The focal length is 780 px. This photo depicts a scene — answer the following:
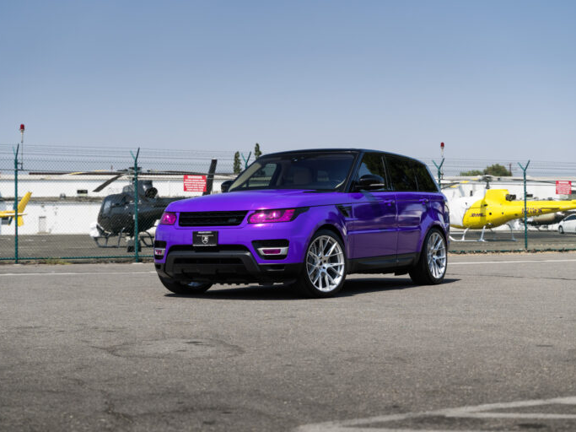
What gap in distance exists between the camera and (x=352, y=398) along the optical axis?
163 inches

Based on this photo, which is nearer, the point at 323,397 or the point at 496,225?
the point at 323,397

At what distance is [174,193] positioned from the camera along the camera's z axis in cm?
6635

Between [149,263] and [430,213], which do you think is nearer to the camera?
[430,213]

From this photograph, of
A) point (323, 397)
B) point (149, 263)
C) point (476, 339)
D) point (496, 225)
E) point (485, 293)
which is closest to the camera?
point (323, 397)

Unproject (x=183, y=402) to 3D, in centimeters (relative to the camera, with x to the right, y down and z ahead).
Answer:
(-55, 97, 410)

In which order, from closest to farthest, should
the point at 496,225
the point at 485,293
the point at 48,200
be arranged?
the point at 485,293
the point at 496,225
the point at 48,200

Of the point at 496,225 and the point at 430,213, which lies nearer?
the point at 430,213

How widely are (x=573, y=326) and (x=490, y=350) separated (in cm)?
163

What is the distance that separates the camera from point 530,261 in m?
17.0

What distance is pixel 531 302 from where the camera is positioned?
8755mm

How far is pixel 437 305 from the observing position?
336 inches

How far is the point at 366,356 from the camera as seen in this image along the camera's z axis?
539cm

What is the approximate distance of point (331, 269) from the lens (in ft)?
31.5

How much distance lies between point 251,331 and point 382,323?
1.24 metres

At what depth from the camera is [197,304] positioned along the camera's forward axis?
8793 mm

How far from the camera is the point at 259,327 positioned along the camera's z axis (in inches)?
268

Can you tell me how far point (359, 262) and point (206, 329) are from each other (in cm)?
369

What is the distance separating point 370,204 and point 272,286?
211 cm

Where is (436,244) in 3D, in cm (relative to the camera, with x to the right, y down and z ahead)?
(221, 42, 1167)

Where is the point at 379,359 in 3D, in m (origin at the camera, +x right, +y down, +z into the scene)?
(0.62, 0.97, 5.29)

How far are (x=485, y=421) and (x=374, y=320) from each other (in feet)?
11.8

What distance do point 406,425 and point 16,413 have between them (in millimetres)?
1905
